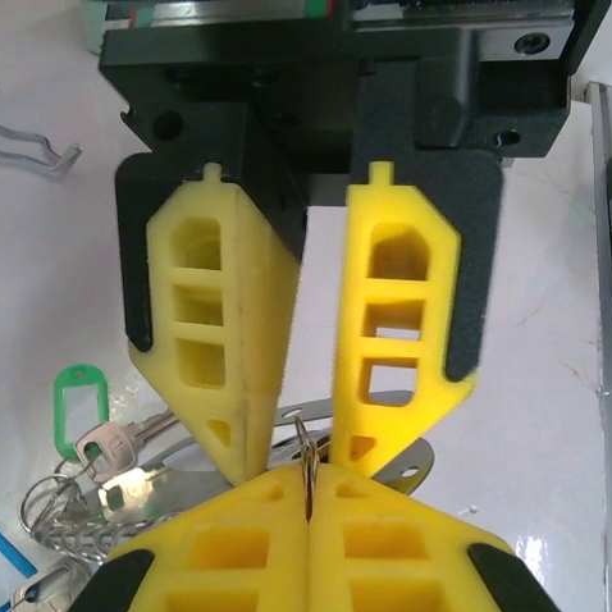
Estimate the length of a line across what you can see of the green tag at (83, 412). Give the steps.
Physical size ≈ 2.4 cm
Edge pixels: (54, 412), (108, 412)
Size in pixels = 108 − 54 = 54 px
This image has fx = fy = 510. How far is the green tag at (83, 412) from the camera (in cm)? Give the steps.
Distance = focal length × physical size ÷ size in pixels = 510 × 2.4 ÷ 54 = 22.7 cm
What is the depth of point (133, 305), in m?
0.10
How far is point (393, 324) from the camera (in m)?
0.10
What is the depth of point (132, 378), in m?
0.24
